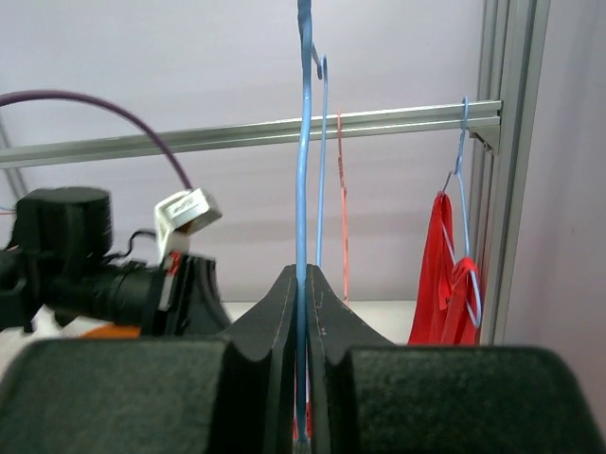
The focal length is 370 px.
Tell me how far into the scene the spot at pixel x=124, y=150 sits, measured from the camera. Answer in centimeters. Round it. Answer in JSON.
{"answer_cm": 56}
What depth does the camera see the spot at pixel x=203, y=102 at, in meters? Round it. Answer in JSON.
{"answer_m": 0.87}
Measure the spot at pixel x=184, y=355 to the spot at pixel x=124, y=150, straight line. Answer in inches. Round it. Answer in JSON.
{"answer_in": 24}
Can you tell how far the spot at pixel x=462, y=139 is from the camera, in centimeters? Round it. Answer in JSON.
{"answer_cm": 49}
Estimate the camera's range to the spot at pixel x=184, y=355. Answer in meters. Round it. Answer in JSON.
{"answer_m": 0.03}
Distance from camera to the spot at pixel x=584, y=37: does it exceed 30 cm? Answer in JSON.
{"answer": true}
